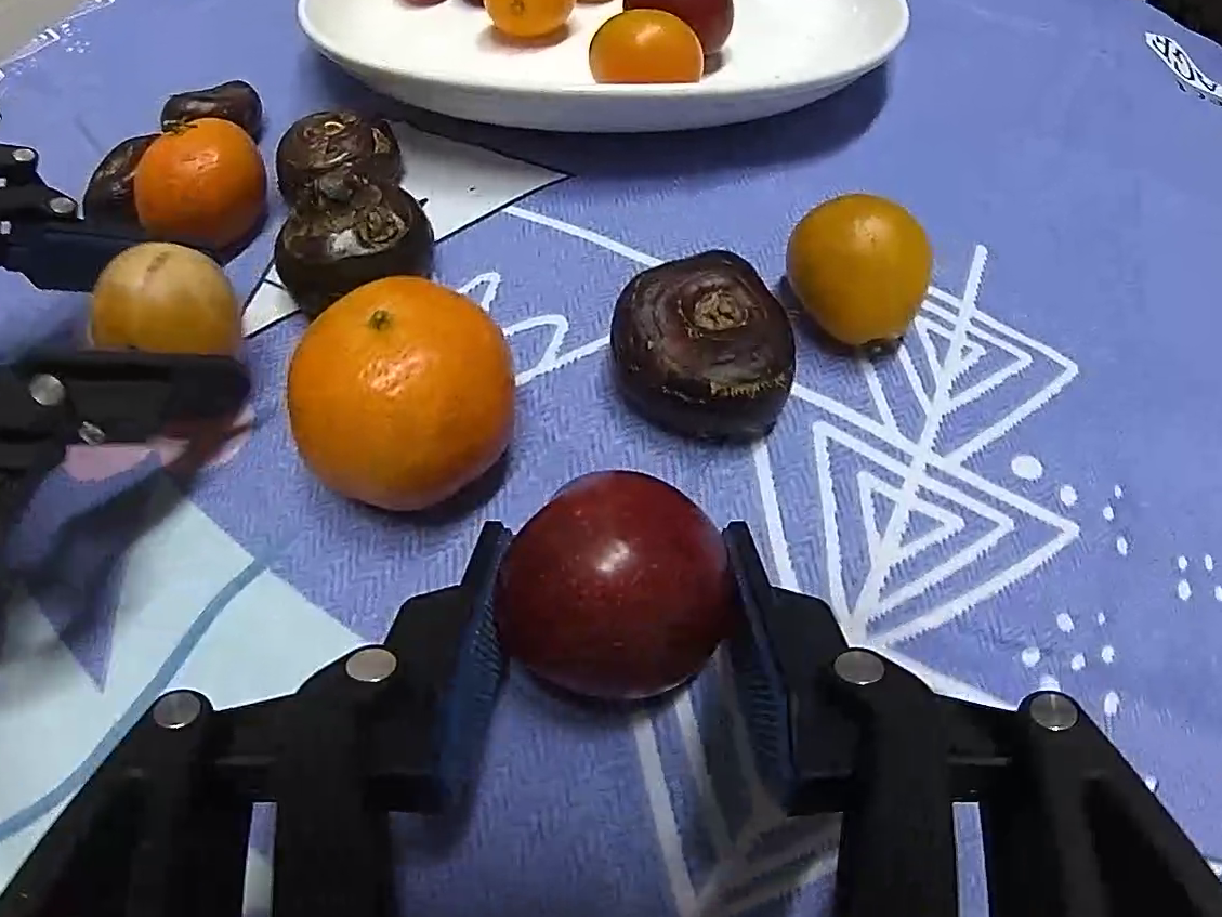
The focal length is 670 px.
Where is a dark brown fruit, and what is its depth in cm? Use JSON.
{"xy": [700, 345], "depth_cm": 13.7}
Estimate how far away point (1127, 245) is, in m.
0.19
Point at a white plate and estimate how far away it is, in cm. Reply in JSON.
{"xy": [820, 13], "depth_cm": 26.0}
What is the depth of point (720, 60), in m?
0.24
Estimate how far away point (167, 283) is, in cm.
11.8
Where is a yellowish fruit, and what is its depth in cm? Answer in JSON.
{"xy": [857, 253], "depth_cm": 14.3}
